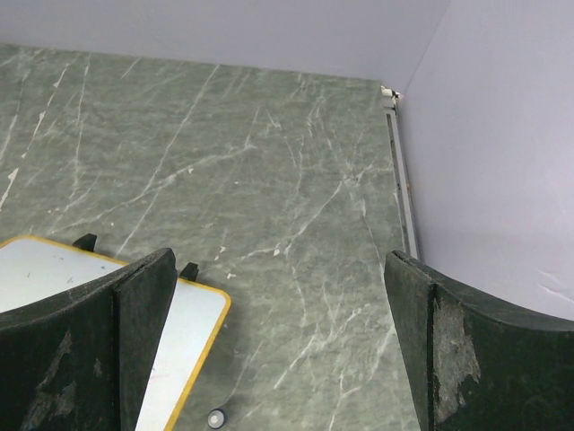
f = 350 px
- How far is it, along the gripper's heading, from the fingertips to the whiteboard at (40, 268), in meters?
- About 0.131 m along the axis.
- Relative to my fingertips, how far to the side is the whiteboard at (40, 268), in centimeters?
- Best guess: 30.0 cm to the left.
